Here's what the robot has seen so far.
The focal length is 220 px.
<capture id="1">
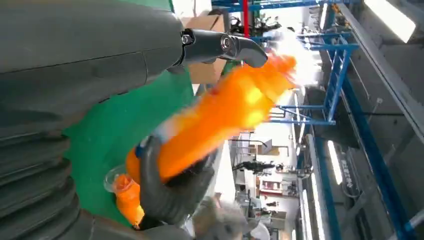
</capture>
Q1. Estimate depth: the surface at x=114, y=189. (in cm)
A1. I'd estimate 42.4 cm.

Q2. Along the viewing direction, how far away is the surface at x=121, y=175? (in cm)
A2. It's about 45.0 cm away.

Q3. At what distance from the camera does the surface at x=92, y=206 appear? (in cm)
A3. It's roughly 38.7 cm from the lens.

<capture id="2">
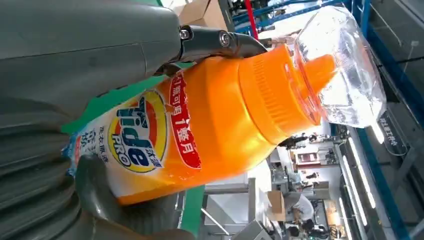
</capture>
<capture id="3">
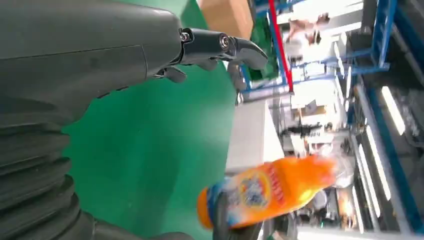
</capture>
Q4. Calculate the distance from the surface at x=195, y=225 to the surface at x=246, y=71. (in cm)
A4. Around 271.1 cm, point to point.

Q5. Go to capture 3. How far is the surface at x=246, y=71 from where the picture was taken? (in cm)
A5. The camera is 304.0 cm from the surface at x=246, y=71.

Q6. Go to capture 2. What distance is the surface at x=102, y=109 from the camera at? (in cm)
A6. Its depth is about 38.7 cm.

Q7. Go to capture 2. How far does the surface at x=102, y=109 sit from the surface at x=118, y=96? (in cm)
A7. I get 5.2 cm.

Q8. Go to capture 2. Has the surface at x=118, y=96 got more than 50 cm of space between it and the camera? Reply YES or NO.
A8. NO

